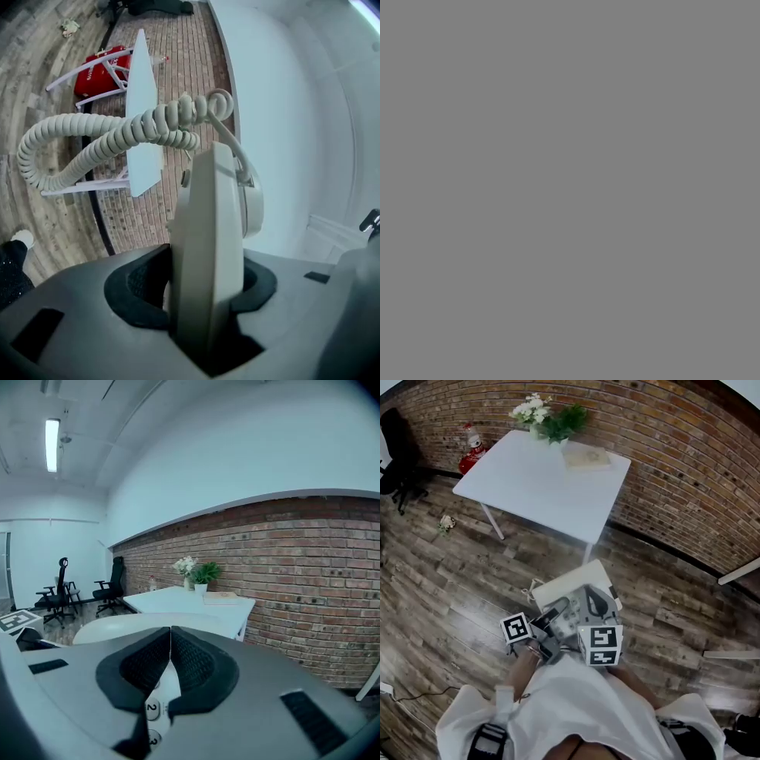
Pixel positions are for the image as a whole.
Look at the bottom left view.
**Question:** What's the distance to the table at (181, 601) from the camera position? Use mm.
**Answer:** 782 mm

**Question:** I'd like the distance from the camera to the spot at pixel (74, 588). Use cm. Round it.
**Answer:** 188 cm

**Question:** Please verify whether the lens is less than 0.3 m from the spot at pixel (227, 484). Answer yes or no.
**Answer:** no

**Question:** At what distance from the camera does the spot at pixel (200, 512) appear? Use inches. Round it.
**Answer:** 36 in

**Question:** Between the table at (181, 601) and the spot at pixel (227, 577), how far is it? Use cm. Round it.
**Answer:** 42 cm

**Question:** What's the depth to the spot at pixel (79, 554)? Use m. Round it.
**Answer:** 2.04 m

